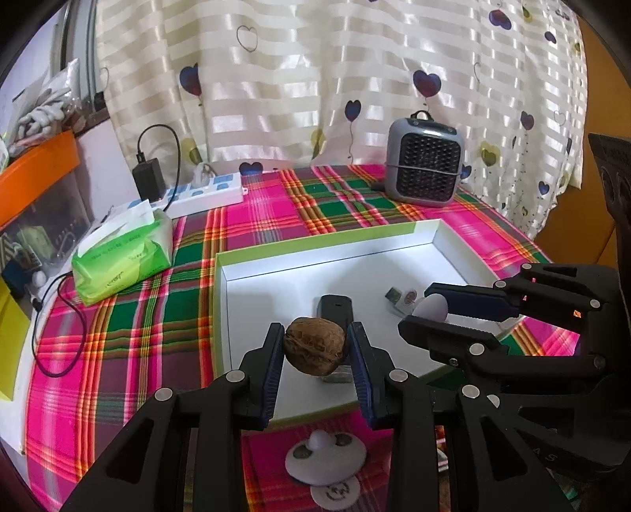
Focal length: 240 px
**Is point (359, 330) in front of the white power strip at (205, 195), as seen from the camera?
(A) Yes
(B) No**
A

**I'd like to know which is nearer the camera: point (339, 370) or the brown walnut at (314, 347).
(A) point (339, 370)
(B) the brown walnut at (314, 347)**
B

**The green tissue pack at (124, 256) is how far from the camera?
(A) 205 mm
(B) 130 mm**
A

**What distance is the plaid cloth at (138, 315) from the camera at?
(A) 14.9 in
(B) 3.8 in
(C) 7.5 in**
C

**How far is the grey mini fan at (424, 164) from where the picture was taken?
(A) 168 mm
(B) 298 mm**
B

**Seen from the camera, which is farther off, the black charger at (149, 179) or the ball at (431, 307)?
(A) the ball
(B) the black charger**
B

